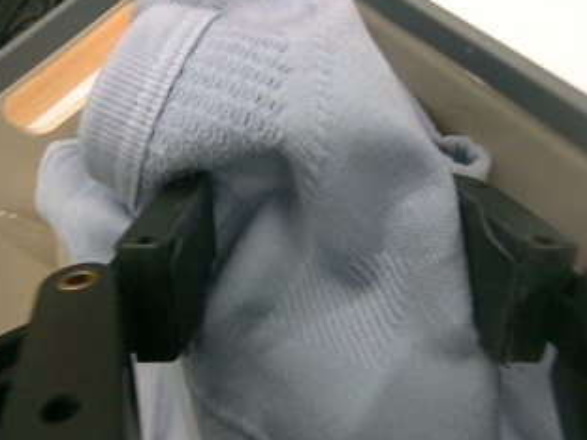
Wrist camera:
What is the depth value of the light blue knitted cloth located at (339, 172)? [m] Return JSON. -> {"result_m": 0.090}
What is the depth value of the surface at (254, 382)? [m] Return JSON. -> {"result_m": 0.094}
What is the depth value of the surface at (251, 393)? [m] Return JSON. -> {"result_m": 0.094}
